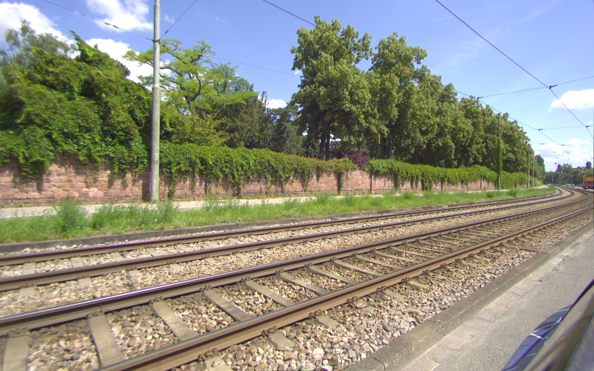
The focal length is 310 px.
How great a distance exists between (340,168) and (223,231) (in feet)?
51.4

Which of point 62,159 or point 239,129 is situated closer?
point 62,159

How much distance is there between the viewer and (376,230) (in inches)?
366

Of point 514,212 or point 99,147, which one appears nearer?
point 99,147

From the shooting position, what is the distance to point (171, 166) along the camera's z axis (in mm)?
13949

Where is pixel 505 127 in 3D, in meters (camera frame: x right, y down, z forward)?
(40.03, -9.97, 57.99)

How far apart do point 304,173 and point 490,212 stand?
1036 centimetres

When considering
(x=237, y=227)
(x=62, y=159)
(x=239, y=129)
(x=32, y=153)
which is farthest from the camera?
(x=239, y=129)

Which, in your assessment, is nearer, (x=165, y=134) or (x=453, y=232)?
(x=453, y=232)

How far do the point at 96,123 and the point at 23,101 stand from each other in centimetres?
220

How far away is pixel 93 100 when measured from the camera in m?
12.2

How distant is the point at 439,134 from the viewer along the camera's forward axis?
4075cm

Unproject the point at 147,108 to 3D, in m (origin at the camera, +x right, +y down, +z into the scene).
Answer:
(-6.45, -3.15, 13.59)

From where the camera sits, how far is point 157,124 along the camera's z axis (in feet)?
43.1

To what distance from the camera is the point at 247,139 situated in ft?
92.0

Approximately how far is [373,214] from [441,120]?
33.5 m

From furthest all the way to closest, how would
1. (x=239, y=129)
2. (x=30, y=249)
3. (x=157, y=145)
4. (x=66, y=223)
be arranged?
(x=239, y=129) → (x=157, y=145) → (x=66, y=223) → (x=30, y=249)

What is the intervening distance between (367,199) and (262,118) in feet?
51.6

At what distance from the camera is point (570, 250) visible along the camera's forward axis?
6.89m

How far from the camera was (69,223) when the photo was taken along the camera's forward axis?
6.77m

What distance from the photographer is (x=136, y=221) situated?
7.91 metres

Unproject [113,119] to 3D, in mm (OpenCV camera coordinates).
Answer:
(-7177, -2409, 12246)

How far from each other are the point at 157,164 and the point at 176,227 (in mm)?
6234
